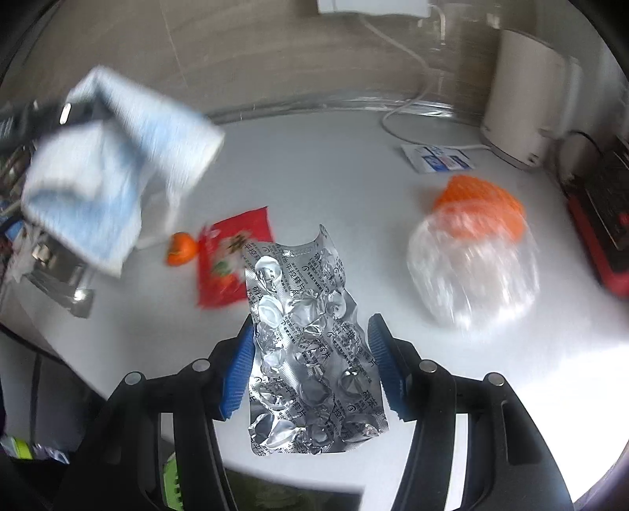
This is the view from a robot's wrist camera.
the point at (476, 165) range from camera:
0.300 m
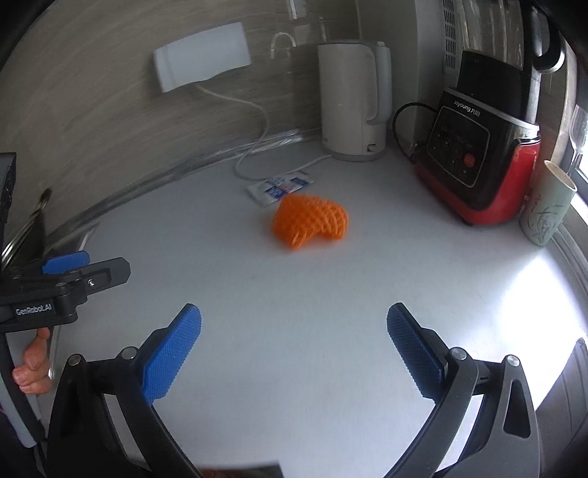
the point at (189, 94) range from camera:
0.387 m
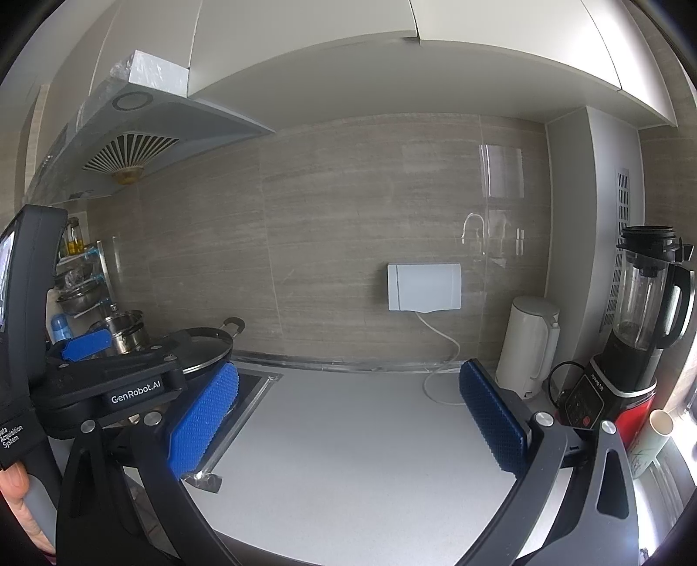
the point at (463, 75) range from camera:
0.313 m
